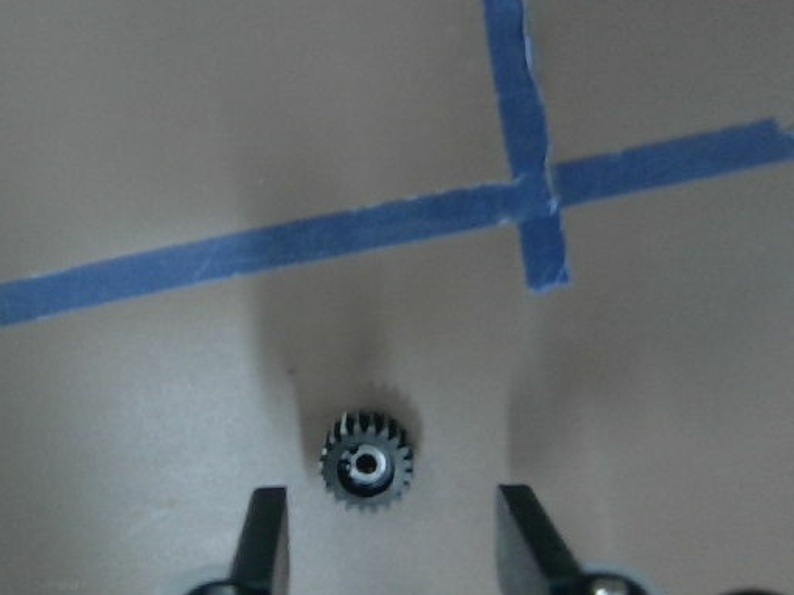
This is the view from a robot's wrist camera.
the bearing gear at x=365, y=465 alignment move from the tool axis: 1 centimeter to the left, 1 centimeter up
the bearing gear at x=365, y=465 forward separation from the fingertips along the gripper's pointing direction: 1 centimeter
